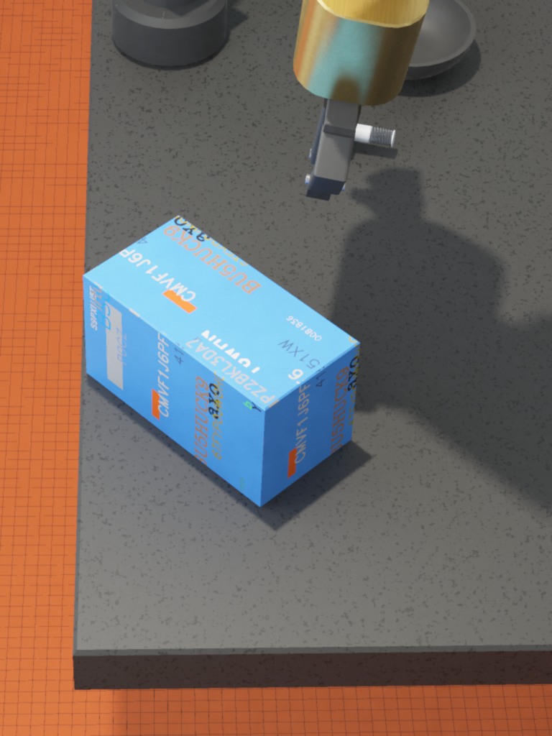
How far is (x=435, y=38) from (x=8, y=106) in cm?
110.2

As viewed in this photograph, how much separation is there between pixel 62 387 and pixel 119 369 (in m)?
0.976

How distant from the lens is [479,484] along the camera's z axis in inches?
41.76

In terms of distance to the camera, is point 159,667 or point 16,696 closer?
point 159,667

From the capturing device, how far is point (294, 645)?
0.988 meters

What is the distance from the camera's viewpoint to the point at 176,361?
103.1cm

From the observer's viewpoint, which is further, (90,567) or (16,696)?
(16,696)

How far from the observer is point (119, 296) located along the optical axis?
104.4 cm

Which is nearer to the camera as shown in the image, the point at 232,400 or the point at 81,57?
the point at 232,400

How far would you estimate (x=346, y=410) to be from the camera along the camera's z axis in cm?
105.7

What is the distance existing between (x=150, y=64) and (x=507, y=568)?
1.371ft

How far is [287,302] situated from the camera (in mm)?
1045

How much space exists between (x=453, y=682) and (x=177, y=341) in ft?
0.673

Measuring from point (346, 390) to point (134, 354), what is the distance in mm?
105

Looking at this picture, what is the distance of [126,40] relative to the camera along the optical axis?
127.6 cm

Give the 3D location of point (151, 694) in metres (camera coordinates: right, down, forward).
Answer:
(-0.104, 0.272, 1.802)

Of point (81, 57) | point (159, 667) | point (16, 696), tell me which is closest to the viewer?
point (159, 667)

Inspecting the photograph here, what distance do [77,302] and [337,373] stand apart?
1121mm

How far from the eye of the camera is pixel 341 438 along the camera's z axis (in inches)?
42.11

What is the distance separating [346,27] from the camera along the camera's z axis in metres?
0.960

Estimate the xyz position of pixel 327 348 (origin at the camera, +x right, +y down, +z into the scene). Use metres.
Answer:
(0.024, -0.009, 1.025)

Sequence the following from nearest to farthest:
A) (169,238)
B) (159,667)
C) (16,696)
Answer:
1. (159,667)
2. (169,238)
3. (16,696)

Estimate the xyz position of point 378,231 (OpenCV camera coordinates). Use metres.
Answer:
(0.056, -0.075, 1.188)
